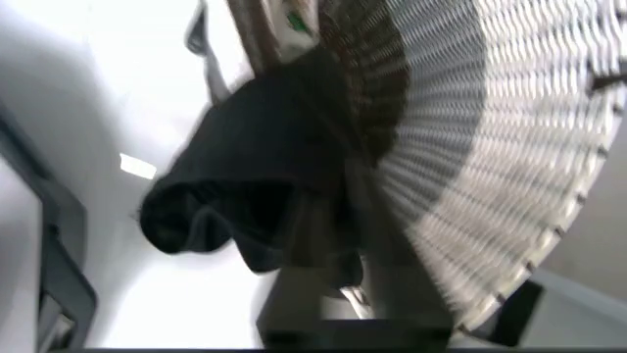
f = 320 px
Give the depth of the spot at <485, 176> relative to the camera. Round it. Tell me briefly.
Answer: The estimated depth of the spot at <485, 176> from the camera is 0.38 m.
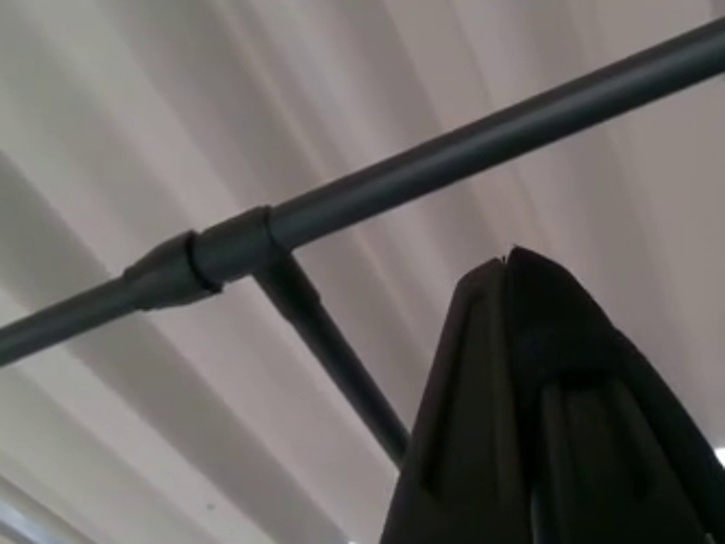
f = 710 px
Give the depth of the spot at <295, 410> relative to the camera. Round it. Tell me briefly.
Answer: The estimated depth of the spot at <295, 410> from the camera is 1.14 m.
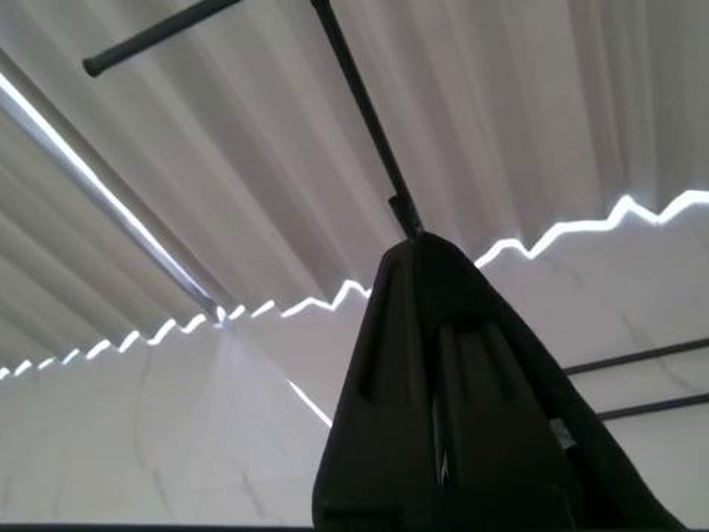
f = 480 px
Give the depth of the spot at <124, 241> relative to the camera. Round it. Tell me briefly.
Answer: The estimated depth of the spot at <124, 241> from the camera is 1.66 m.
